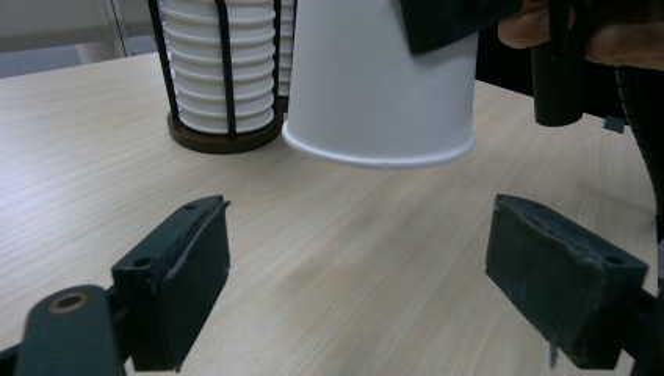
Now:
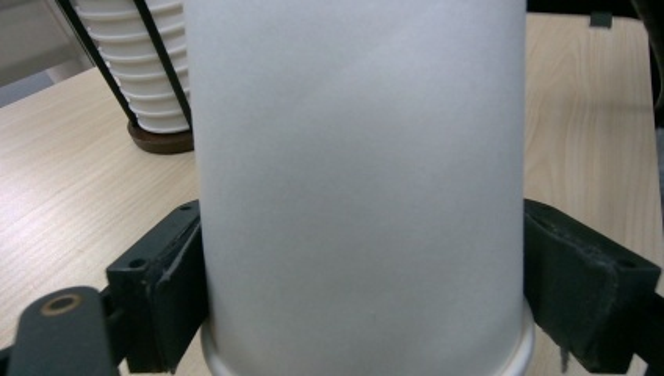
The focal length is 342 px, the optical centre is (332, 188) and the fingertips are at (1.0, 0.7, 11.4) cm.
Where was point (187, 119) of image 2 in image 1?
[228, 124]
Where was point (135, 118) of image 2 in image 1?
[177, 111]
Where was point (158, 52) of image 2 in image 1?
[223, 59]
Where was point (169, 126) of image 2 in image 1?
[210, 126]
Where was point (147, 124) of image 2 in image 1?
[188, 119]
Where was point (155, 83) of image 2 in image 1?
[210, 85]
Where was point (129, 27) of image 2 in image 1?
[202, 31]
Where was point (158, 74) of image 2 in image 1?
[216, 78]
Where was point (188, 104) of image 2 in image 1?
[235, 110]
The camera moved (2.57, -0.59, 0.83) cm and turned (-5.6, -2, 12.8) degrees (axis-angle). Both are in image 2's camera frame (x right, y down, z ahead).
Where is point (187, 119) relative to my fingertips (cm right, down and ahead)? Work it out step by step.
Match in image 1: (228, 124)
Lens distortion: small
With the camera's turn undone = (228, 124) rotated by (5.6, 2, -12.8) degrees = (224, 114)
Parallax in x = 224 − 187 = 37 px
Pixels from centre = 224 − 332 = -108 px
Depth = (focal length × move right − pixels from centre × move ahead) ÷ parallax = (342 × 2.57 − (-108) × 0.83) ÷ 37 = (878.94 − (-89.64)) ÷ 37 = 968.58 ÷ 37 = 26.2 cm
Right of the camera = (x − centre x) × depth ÷ focal length = (187 − 332) × 26.2 ÷ 342 = -11.1 cm
Down from the camera = (y − centre y) × depth ÷ focal length = (119 − 188) × 26.2 ÷ 342 = -5.3 cm
From the fingertips = (right, down, depth) − fingertips = (-11.1, -5.3, 26.2) − (1.0, 0.7, 11.4) = (-12.1, -6.0, 14.8) cm
Would the fingertips close on that exact spot? no
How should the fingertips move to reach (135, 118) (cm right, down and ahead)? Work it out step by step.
Match in image 1: (177, 111)
Lens distortion: small
With the camera's turn undone = (177, 111) rotated by (5.6, 2, -12.8) degrees = (171, 112)
Parallax in x = 171 − 135 = 36 px
Pixels from centre = 171 − 332 = -161 px
Depth = (focal length × move right − pixels from centre × move ahead) ÷ parallax = (342 × 2.57 − (-161) × 0.83) ÷ 36 = (878.94 − (-133.63)) ÷ 36 = 1012.57 ÷ 36 = 28.1 cm
Right of the camera = (x − centre x) × depth ÷ focal length = (135 − 332) × 28.1 ÷ 342 = -16.2 cm
Down from the camera = (y − centre y) × depth ÷ focal length = (118 − 188) × 28.1 ÷ 342 = -5.8 cm
From the fingertips = (right, down, depth) − fingertips = (-16.2, -5.8, 28.1) − (1.0, 0.7, 11.4) = (-17.2, -6.5, 16.7) cm
Would the fingertips close on that exact spot? no
